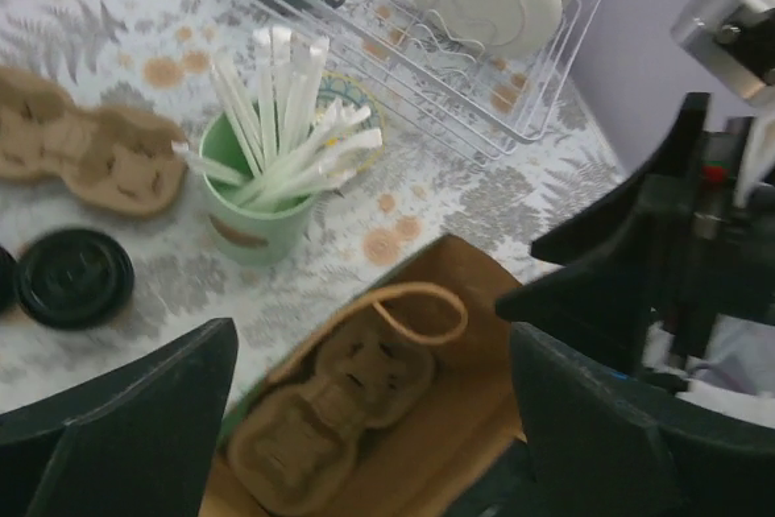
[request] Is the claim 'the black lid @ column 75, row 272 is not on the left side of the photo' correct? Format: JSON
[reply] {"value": "no"}
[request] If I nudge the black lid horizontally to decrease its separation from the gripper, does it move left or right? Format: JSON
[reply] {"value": "right"}
